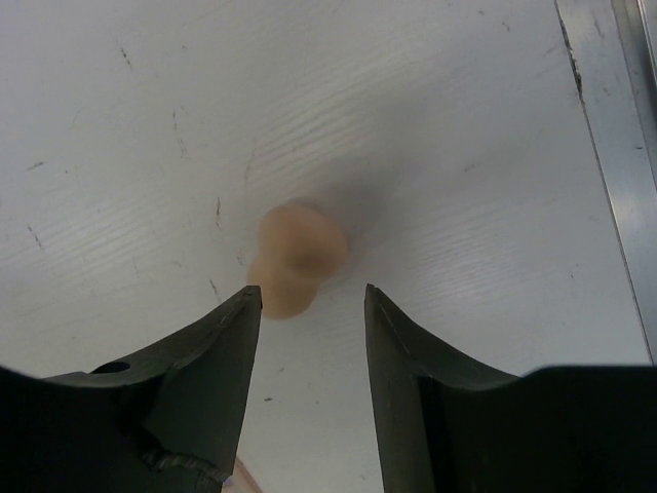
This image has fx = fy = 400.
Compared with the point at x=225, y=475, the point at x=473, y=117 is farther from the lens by 7 cm.
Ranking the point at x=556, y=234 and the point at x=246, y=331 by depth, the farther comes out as the point at x=556, y=234.
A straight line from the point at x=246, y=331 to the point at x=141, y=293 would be 12 cm long.
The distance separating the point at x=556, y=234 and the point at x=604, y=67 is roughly 7 cm.
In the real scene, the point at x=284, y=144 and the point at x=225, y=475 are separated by 13 cm, point to point.
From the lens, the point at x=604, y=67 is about 16 cm away.
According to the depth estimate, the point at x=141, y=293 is 22 cm from the camera.
